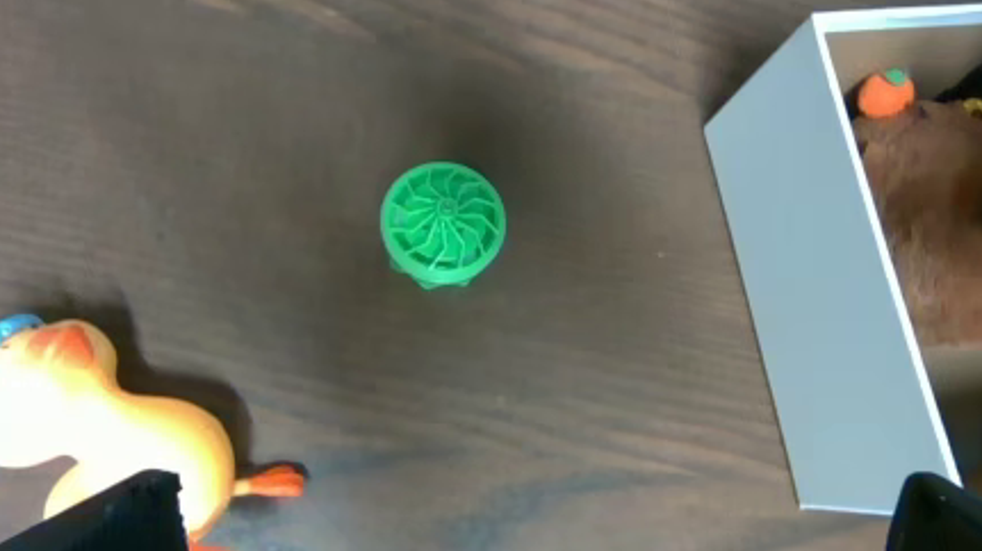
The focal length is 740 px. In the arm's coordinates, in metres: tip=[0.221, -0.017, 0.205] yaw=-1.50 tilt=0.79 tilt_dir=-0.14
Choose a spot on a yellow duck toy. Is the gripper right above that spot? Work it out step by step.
Yellow duck toy: at (28, 401)
Where the gripper would land: (411, 494)
Error right in the image: about -0.130 m
Error up in the image: about 0.027 m
Image right, in the arm's axes = (cos(yaw), sin(yaw)) = (cos(-1.50), sin(-1.50)) = (0.071, -0.997)
Image up, in the arm's axes = (-sin(yaw), cos(yaw)) = (0.997, 0.071)
Move = error right * image right + error up * image up = -0.130 * (0.071, -0.997) + 0.027 * (0.997, 0.071) = (0.018, 0.132) m
Target = tip + move = (0.221, -0.017) + (0.018, 0.132) = (0.239, 0.115) m
Distance to move = sqrt(0.018^2 + 0.132^2) = 0.133 m
Lined up (within 0.02 m)? 0.133 >= 0.02, so no
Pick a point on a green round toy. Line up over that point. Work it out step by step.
Green round toy: at (443, 217)
Where the gripper would land: (411, 494)
Error right in the image: about 0.004 m
Error up in the image: about 0.108 m
Image right, in the arm's axes = (cos(yaw), sin(yaw)) = (cos(-1.50), sin(-1.50)) = (0.071, -0.997)
Image up, in the arm's axes = (-sin(yaw), cos(yaw)) = (0.997, 0.071)
Move = error right * image right + error up * image up = 0.004 * (0.071, -0.997) + 0.108 * (0.997, 0.071) = (0.108, 0.004) m
Target = tip + move = (0.221, -0.017) + (0.108, 0.004) = (0.329, -0.013) m
Distance to move = sqrt(0.108^2 + 0.004^2) = 0.108 m
Lined up to begin with (within 0.02 m)? 0.108 >= 0.02, so no
